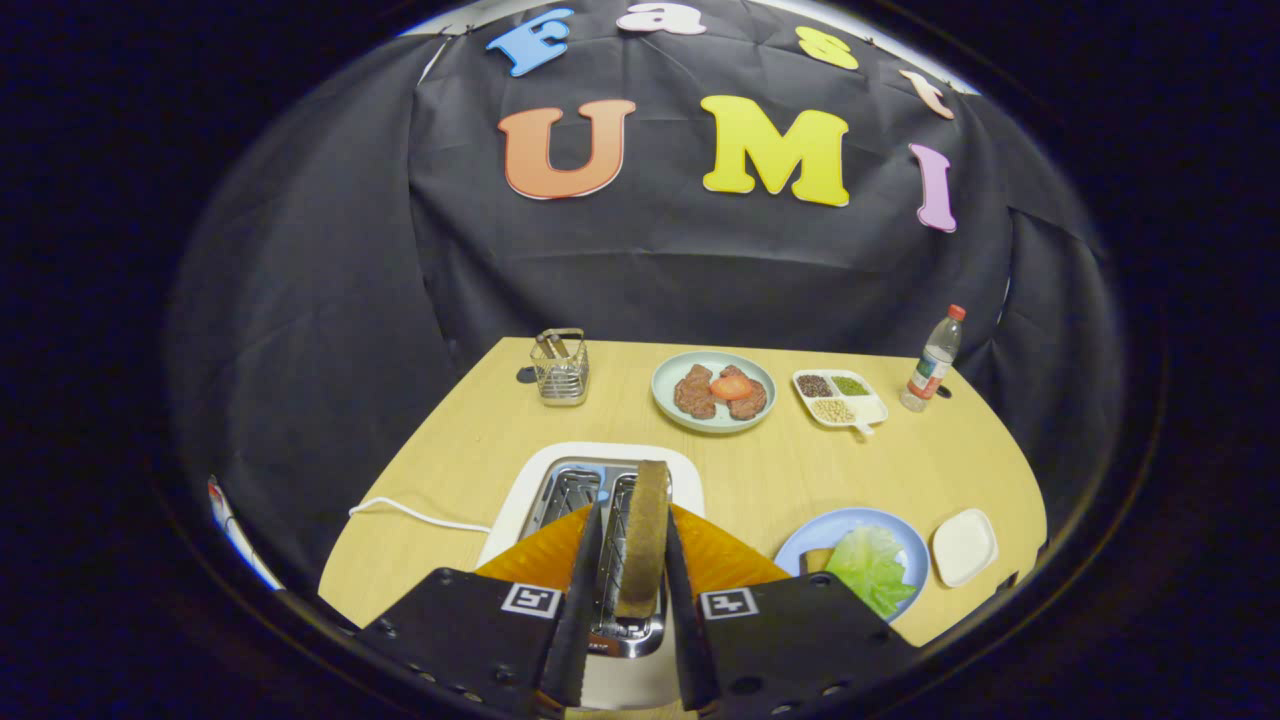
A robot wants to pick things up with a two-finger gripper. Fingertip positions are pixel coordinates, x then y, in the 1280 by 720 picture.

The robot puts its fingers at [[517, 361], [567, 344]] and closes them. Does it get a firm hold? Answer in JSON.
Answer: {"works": true}

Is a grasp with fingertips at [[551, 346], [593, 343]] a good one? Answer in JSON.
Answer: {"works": false, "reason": "finger_hits_object"}

